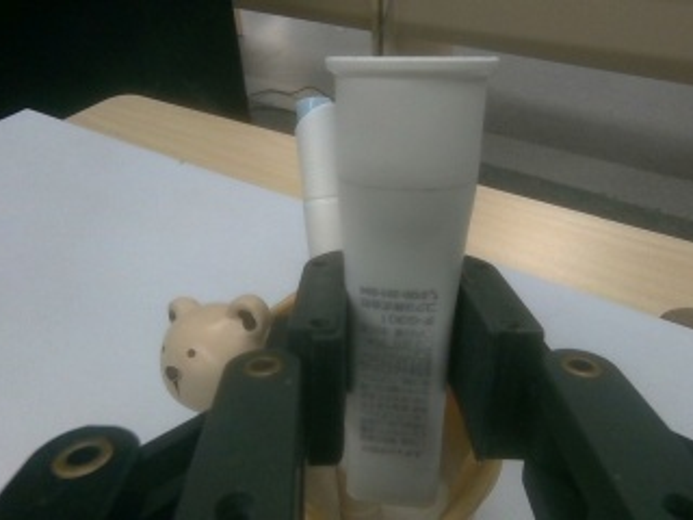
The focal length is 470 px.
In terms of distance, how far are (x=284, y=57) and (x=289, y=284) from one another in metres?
2.183

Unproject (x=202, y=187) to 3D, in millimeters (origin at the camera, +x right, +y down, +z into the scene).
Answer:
(-100, -50, 329)

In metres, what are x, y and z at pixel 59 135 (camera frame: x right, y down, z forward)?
(-0.237, -0.103, 0.391)

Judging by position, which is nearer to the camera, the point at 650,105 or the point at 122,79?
the point at 122,79

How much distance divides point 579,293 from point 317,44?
7.664 feet

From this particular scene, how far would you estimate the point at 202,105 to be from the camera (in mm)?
1166

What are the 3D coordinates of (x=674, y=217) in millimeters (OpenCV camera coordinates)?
(944, -121, 1329)

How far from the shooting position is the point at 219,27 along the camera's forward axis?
1.126 m

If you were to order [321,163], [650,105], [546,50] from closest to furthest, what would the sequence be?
[321,163], [546,50], [650,105]

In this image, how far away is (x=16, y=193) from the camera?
33.2 cm

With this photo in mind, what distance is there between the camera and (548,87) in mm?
1942

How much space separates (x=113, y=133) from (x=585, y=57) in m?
1.287

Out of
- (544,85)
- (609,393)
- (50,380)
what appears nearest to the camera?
(609,393)

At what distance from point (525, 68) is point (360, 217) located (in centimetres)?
232.6

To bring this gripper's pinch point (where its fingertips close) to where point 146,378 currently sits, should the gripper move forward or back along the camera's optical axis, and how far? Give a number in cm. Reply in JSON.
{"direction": "forward", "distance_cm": 10.6}

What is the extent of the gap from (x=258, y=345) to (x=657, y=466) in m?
0.062

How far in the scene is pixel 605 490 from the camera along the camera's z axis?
49mm

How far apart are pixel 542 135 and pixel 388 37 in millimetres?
653

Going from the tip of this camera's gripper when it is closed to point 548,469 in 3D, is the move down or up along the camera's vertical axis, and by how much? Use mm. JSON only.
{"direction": "down", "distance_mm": 23}

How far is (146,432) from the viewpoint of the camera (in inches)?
7.81

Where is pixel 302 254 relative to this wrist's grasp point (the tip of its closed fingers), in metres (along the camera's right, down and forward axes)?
(-0.036, -0.010, 0.163)

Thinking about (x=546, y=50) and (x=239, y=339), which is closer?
(x=239, y=339)

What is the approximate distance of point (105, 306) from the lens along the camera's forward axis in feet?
0.825

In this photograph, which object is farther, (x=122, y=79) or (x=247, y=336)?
(x=122, y=79)

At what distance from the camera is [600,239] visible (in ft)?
0.995

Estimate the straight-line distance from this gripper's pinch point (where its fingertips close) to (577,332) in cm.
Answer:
15.5

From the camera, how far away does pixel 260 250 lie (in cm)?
27.9
